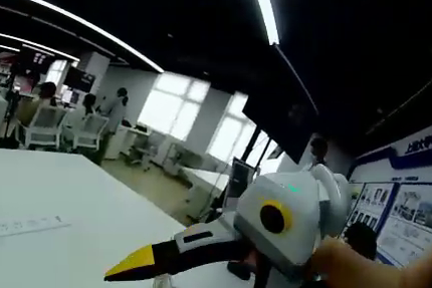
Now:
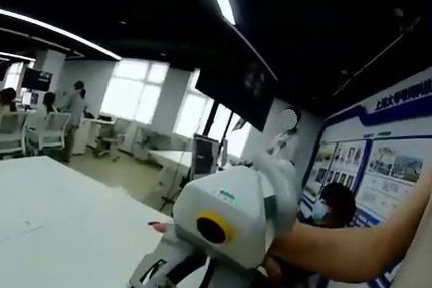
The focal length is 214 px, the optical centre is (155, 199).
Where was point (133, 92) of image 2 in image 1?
[171, 107]
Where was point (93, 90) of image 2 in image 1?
[133, 99]
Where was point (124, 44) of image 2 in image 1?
[168, 58]
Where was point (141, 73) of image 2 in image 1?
[182, 89]
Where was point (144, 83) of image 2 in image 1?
[183, 99]
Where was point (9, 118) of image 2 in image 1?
[47, 112]
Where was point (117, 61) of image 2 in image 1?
[159, 73]
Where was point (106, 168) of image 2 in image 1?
[137, 177]
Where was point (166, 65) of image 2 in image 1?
[207, 84]
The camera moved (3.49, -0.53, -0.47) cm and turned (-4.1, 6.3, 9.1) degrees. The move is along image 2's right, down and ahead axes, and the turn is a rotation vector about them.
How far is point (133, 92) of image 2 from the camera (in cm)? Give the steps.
Same point in image 1: (171, 107)
Lens distortion: too large to triangulate
Depth: about 509.1 cm
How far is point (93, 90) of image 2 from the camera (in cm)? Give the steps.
Same point in image 1: (133, 99)
Lens distortion: too large to triangulate
Depth: about 540.0 cm
